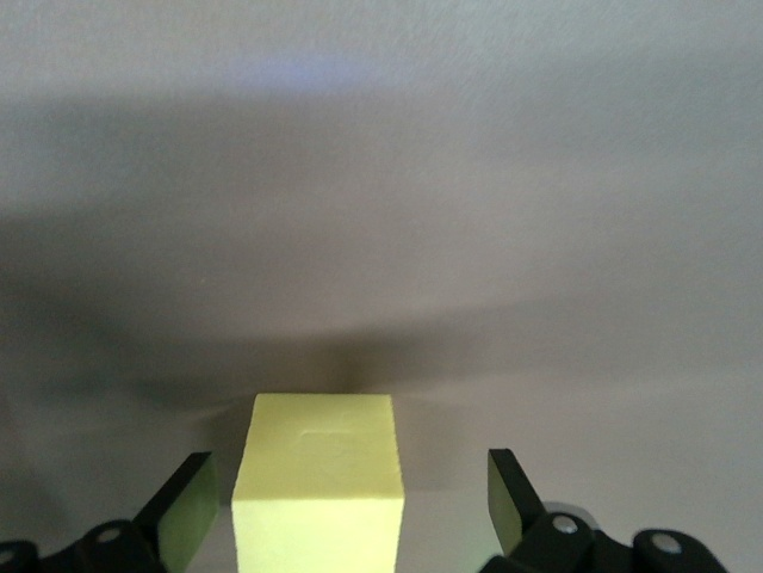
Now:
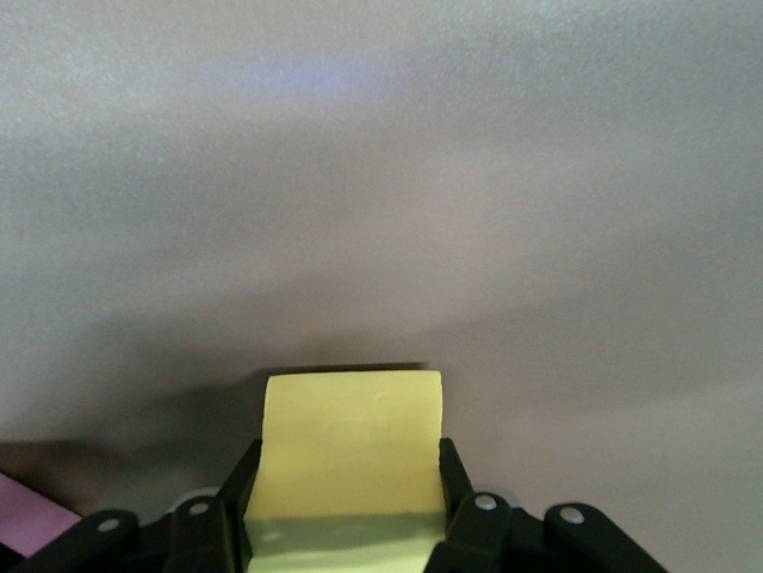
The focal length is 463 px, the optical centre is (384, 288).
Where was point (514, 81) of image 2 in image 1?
out of view
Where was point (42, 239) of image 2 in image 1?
out of view
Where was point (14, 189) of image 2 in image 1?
out of view
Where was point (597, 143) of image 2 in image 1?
out of view
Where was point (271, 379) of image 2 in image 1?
moved
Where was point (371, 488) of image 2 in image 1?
out of view
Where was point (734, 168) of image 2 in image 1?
out of view
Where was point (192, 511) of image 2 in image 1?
on the gripper
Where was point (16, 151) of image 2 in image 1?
out of view
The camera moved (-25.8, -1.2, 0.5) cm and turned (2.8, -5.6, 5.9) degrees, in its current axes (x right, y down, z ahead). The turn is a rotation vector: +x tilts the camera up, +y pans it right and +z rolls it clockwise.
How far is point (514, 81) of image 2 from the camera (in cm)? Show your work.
Match in image 1: out of view, so can't triangulate
Depth ≈ 14.1 cm
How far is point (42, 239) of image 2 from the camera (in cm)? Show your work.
Match in image 1: out of view, so can't triangulate
Depth ≈ 15.3 cm
